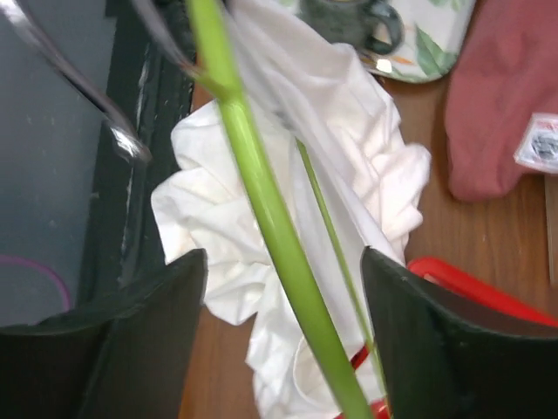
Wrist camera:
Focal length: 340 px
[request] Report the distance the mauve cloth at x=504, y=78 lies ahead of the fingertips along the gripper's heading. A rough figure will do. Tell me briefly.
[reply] 21 cm or so.
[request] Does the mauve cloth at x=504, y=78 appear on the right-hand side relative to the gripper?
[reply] yes
